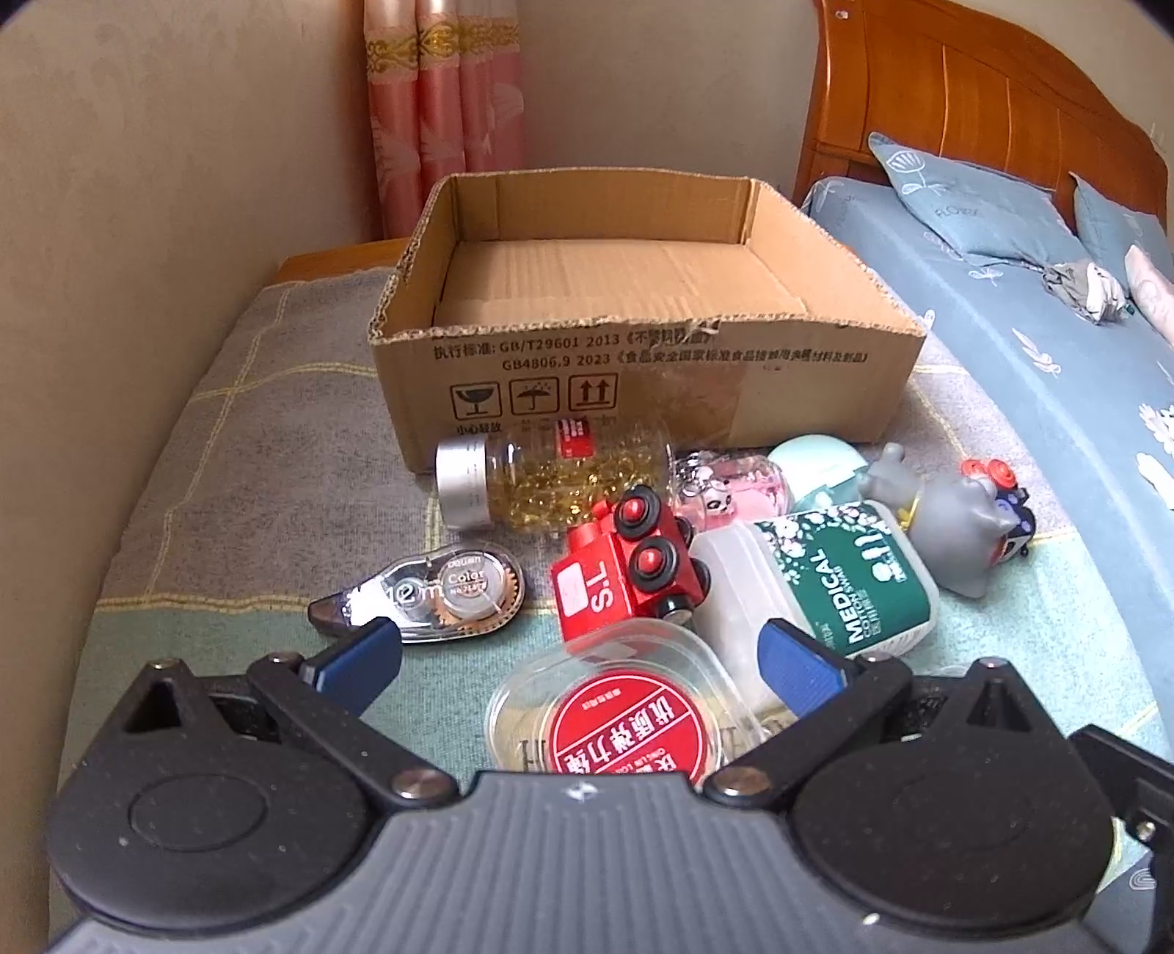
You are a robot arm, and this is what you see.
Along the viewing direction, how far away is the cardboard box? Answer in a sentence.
As far as I can tell, the cardboard box is 339 mm from the camera.

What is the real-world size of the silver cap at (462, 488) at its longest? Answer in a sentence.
The longest side of the silver cap at (462, 488) is approximately 36 mm.

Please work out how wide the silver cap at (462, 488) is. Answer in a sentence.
The real-world width of the silver cap at (462, 488) is close to 19 mm.

